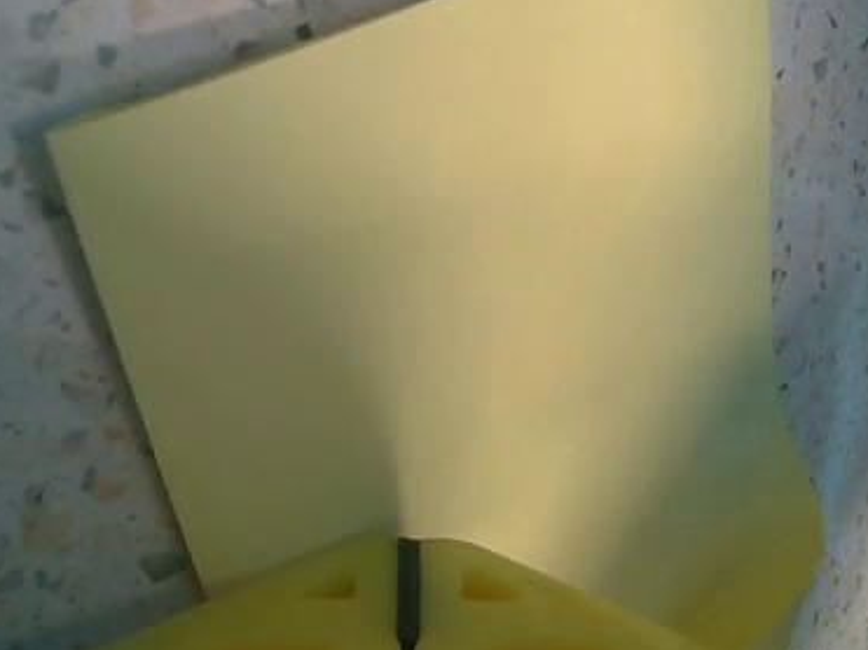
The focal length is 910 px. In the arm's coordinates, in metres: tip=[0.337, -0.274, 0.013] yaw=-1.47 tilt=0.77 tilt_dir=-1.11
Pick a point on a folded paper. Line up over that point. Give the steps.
Folded paper: at (448, 230)
Spot straight below the gripper: (391, 573)
Gap right in the picture: about 0.007 m
Gap up in the picture: about 0.036 m
Picture right, in the arm's axes = (cos(yaw), sin(yaw)) = (cos(-1.47), sin(-1.47)) = (0.101, -0.995)
Picture up, in the arm's axes = (-sin(yaw), cos(yaw)) = (0.995, 0.101)
Move = gap right * picture right + gap up * picture up = 0.007 * (0.101, -0.995) + 0.036 * (0.995, 0.101) = (0.037, -0.003) m
New position = tip + move = (0.337, -0.274) + (0.037, -0.003) = (0.374, -0.277) m
Length of the move = sqrt(0.037^2 + (-0.003)^2) = 0.037 m
Lined up before the move (within 0.02 m)? 0.037 >= 0.02, so no
